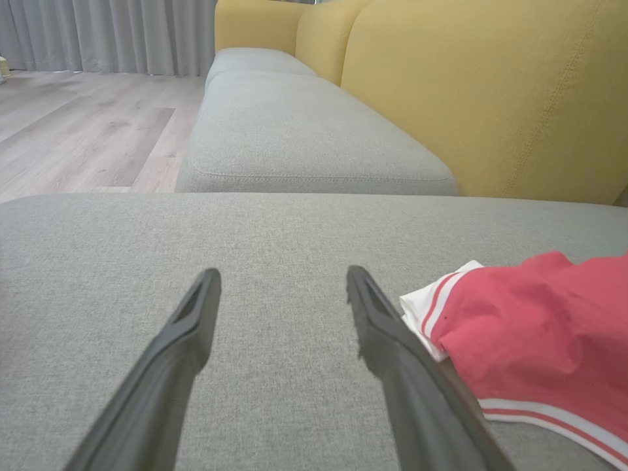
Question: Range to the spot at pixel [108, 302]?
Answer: 22.2 cm.

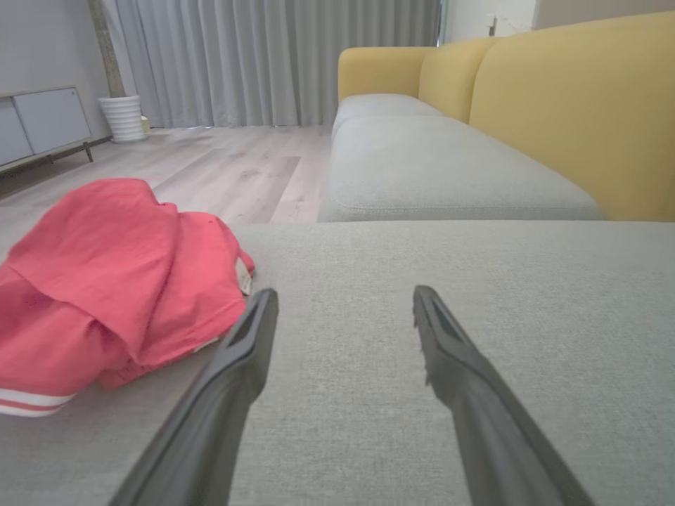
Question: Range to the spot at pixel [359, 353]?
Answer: 25.9 cm.

